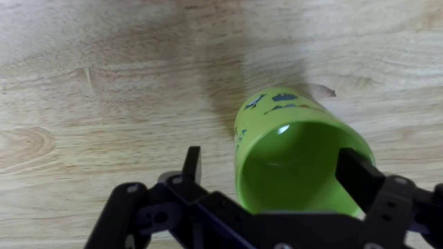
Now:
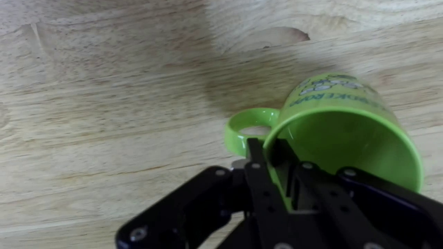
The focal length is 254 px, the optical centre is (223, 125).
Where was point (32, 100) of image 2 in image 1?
[77, 131]
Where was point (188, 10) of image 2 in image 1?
[226, 64]
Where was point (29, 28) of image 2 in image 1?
[82, 71]
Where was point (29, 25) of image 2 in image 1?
[83, 68]
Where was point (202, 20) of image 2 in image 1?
[237, 73]
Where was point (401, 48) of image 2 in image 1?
[422, 109]
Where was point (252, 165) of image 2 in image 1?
on the gripper
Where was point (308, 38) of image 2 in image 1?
[334, 95]
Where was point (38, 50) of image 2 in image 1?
[88, 90]
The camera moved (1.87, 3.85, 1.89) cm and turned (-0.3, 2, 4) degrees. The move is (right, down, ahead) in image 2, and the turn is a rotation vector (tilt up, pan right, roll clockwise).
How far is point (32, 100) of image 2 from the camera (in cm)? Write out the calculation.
Match in image 1: (77, 131)
Lens distortion: small
Corrected for the turn = (77, 131) rotated by (0.3, -2, -4) degrees = (66, 140)
Shift in y = 140 - 100 = 40 px
Pixels from centre = 140 - 125 = 15 px
Depth = (focal length × move down - pixels from centre × move ahead) / shift = (254 × 3.85 - 15 × 1.89) / 40 = (977.9 - 28.35) / 40 = 949.55 / 40 = 23.7 cm
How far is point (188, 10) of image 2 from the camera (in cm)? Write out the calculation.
Match in image 1: (226, 64)
Lens distortion: small
Corrected for the turn = (226, 64) rotated by (0.3, -2, -4) degrees = (213, 63)
Shift in y = 63 - 10 = 53 px
Pixels from centre = 63 - 125 = -62 px
Depth = (focal length × move down - pixels from centre × move ahead) / shift = (254 × 3.85 - (-62) × 1.89) / 53 = (977.9 - (-117.18)) / 53 = 1095.08 / 53 = 20.7 cm
